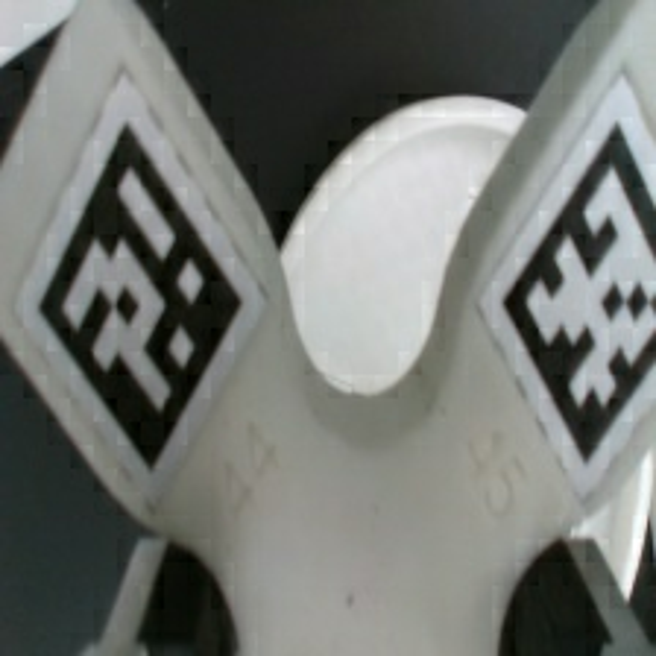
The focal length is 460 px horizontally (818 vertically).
Question: Please tell me the depth of pixel (543, 355) as seen from the camera.
A) 13 mm B) 142 mm C) 65 mm D) 29 mm
Answer: C

Question: Depth reading at pixel (429, 183)?
A) 134 mm B) 330 mm C) 210 mm D) 85 mm
Answer: C

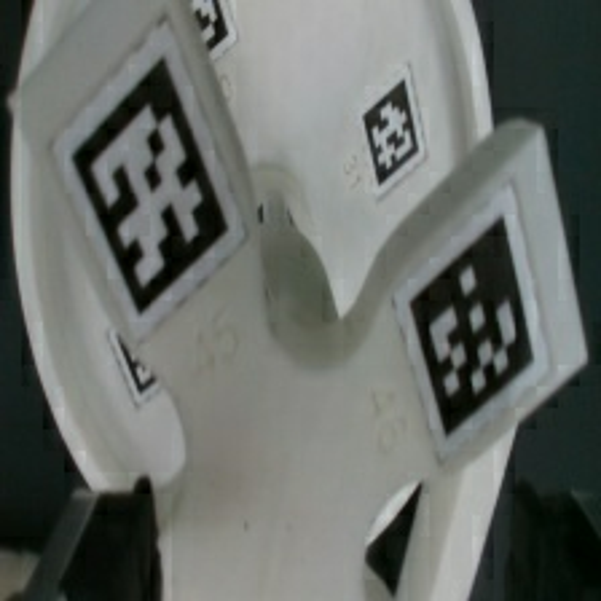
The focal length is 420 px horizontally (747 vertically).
Question: Please tell me the depth of pixel (205, 285) as seen from the camera.
A) 48 mm B) 78 mm C) 18 mm D) 29 mm
Answer: B

Question: Depth reading at pixel (559, 156)?
A) 45 mm B) 75 mm C) 124 mm D) 206 mm
Answer: D

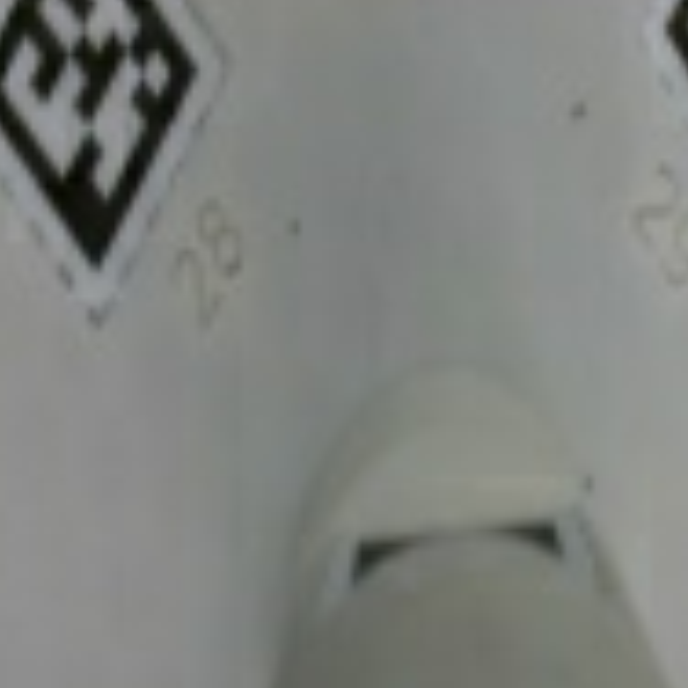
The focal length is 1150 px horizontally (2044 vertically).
Question: Please tell me the depth of pixel (325, 428) as seen from the camera.
A) 206 mm B) 146 mm
Answer: B

Question: Depth reading at pixel (223, 552)?
A) 284 mm B) 147 mm C) 547 mm
Answer: B

